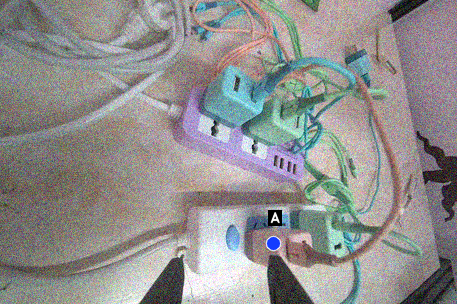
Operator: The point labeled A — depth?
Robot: 15.1 centimetres
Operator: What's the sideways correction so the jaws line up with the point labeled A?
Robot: Right 4.0 centimetres
